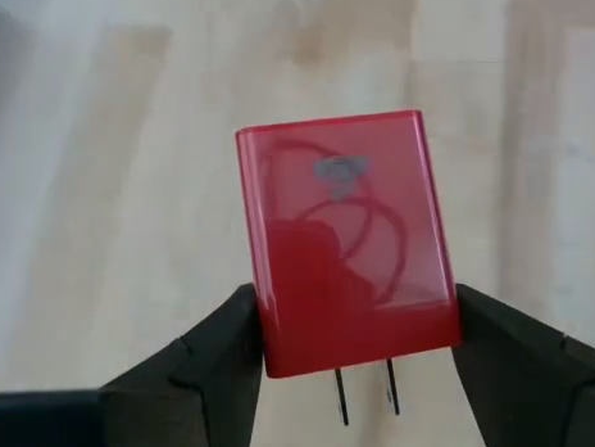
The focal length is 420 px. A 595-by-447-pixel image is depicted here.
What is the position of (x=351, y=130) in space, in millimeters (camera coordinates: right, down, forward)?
(13, -22, 100)

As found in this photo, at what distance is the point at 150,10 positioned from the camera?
0.855 ft

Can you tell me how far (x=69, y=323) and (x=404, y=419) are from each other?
170mm

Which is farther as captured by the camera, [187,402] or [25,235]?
[25,235]

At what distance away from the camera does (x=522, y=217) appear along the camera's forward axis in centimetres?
18.9

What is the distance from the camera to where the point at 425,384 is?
0.178 m

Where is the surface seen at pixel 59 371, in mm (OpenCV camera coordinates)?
(-118, 73, 208)

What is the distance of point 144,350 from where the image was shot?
20.4cm

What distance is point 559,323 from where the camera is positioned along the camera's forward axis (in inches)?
6.87

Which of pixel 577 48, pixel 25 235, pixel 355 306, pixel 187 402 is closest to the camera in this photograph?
pixel 187 402

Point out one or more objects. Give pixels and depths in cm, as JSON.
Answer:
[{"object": "red block", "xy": [345, 242], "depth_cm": 9.6}]

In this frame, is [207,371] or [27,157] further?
[27,157]

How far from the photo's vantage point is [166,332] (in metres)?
0.204

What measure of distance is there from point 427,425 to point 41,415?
173 millimetres

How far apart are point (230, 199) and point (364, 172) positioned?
0.129m

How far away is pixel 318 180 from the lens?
3.83 inches

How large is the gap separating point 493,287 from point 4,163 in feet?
0.900

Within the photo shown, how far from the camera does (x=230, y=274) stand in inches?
8.13
